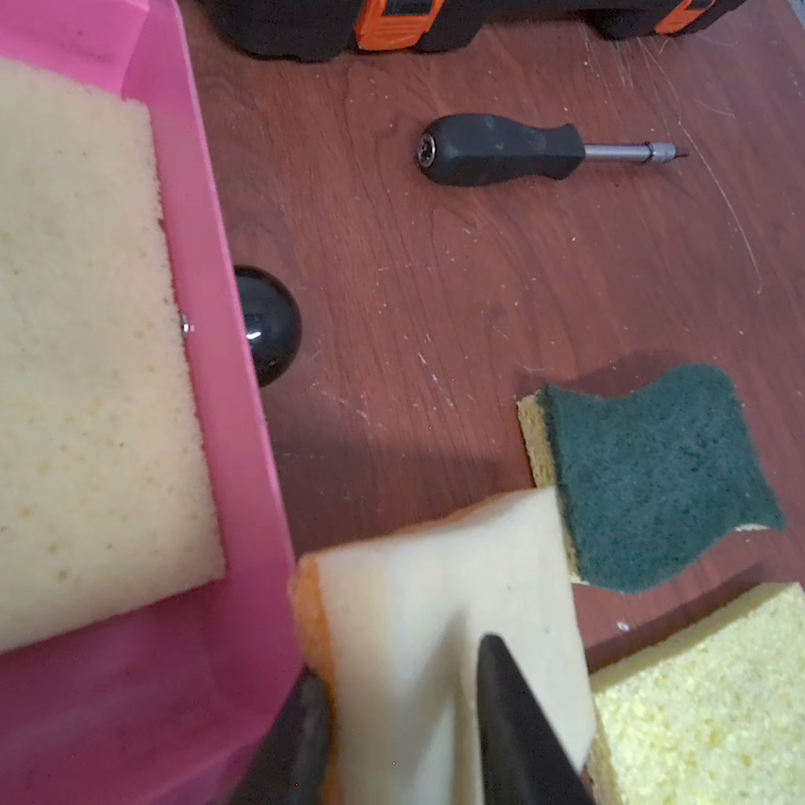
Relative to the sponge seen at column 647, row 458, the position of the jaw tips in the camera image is lower.
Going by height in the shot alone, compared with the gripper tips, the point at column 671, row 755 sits lower.
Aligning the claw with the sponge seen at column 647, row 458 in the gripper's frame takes 9.1 centimeters right and 3.2 centimeters down.
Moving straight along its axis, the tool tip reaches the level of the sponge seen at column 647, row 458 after 9.9 centimeters.
